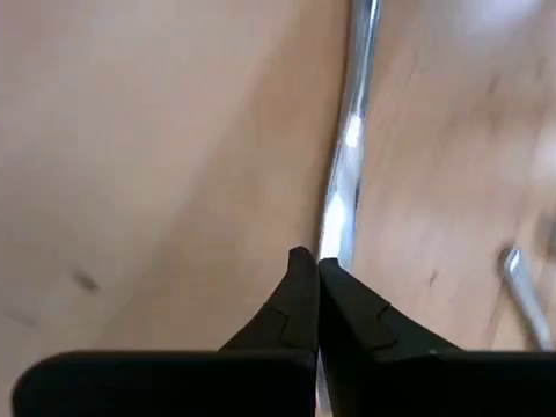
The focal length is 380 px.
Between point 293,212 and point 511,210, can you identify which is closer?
point 293,212

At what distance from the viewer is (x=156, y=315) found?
0.326ft

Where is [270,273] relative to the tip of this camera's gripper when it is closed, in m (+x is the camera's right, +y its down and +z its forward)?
(-0.014, 0.001, 0.011)

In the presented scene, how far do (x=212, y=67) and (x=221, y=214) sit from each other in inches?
1.70

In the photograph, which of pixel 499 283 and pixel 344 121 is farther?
pixel 499 283

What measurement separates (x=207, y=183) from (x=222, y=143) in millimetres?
13

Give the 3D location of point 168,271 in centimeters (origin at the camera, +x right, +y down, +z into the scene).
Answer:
(-2.9, 1.7, 10.1)

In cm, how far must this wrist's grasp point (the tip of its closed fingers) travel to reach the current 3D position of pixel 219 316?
3.1

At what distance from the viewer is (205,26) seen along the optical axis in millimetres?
109

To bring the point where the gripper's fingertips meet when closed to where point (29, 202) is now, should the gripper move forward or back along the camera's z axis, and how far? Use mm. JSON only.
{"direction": "back", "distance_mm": 25}

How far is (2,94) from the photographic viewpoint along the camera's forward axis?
82 millimetres

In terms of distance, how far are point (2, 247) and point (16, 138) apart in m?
0.024

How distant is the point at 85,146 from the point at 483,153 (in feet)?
0.630

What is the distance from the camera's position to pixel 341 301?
0.255 ft

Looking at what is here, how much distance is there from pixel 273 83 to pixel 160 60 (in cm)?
3.7

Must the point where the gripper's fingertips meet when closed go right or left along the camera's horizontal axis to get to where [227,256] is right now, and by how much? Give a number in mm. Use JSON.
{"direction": "left", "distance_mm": 27}

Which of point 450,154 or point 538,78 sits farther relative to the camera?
point 538,78

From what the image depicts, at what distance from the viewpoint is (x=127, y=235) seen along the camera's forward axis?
0.314 feet

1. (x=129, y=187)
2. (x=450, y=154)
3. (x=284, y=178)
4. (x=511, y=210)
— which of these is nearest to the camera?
(x=129, y=187)

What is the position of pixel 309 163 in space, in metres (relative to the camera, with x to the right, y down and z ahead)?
(0.011, -0.015, 0.131)

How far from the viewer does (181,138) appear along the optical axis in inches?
4.12

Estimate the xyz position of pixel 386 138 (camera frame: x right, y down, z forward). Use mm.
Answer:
(45, -29, 155)

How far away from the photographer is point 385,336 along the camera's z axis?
63mm

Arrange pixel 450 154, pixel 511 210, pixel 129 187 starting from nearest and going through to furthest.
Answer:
pixel 129 187 → pixel 450 154 → pixel 511 210

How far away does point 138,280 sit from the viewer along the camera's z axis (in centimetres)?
9.7

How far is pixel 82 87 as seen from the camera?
91 millimetres

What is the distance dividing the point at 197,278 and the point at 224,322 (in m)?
0.016
